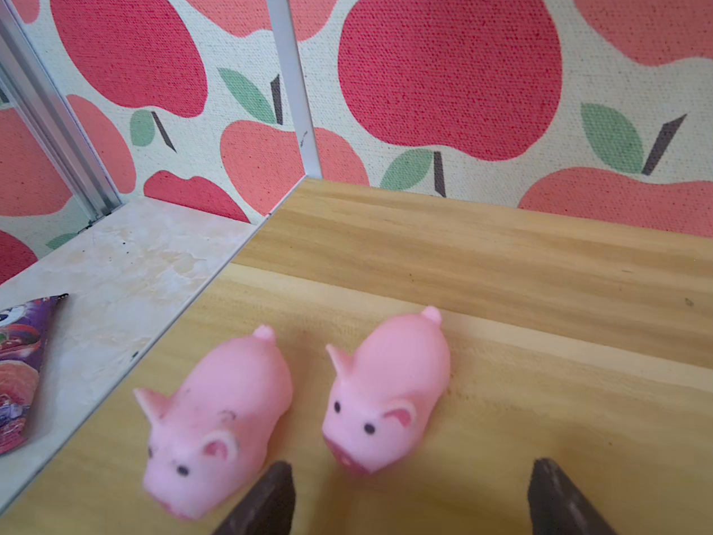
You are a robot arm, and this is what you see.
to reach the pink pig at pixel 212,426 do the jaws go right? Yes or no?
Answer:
No.
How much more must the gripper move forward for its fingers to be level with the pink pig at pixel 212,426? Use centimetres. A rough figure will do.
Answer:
Looks like 1 cm.
